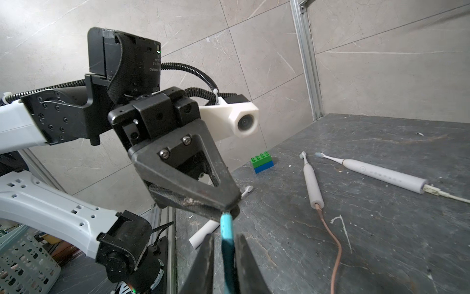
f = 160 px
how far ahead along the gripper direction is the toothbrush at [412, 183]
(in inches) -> The toothbrush at [412, 183]: 7in.
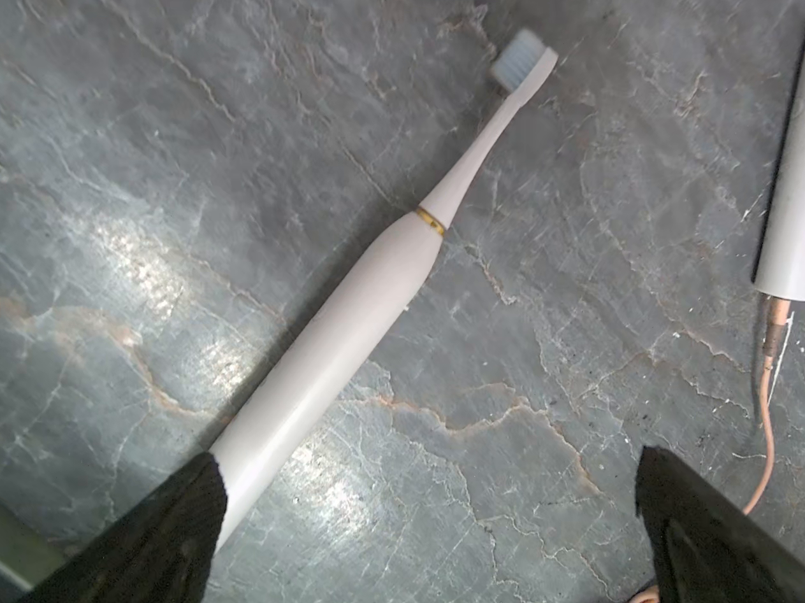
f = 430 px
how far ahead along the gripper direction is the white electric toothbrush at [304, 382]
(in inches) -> The white electric toothbrush at [304, 382]: 2in.
